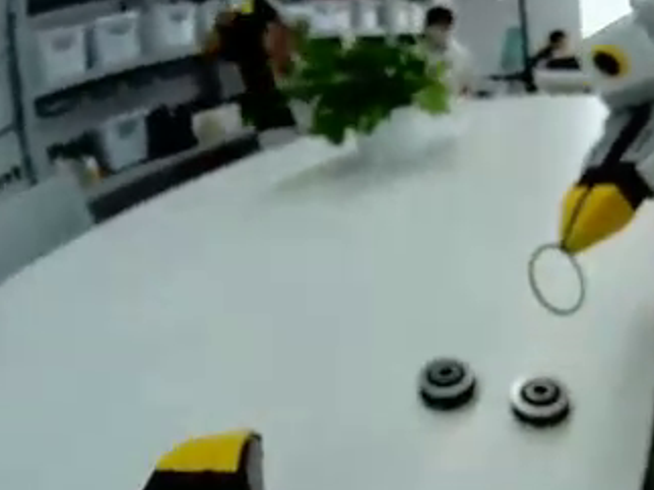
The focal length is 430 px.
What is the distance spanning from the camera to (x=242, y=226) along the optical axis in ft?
2.534

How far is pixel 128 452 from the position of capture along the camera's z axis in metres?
0.323

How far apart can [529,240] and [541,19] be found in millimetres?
5143

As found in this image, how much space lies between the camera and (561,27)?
4.116 meters

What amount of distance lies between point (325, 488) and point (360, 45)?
860 millimetres

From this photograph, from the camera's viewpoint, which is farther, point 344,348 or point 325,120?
point 325,120

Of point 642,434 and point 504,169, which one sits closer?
point 642,434

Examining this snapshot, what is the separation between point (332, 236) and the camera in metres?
0.645

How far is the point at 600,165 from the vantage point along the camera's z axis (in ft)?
0.788

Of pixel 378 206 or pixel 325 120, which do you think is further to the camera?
pixel 325 120

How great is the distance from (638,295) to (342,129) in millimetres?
711

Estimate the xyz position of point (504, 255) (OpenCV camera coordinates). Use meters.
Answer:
(0.211, 0.013, 0.482)

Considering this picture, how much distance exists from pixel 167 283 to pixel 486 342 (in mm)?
467

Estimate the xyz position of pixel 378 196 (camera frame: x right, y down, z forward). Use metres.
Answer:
(0.092, -0.087, 0.768)

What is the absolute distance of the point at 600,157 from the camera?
0.808 ft

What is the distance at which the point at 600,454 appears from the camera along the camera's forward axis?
0.703 ft

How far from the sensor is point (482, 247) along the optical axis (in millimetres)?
512
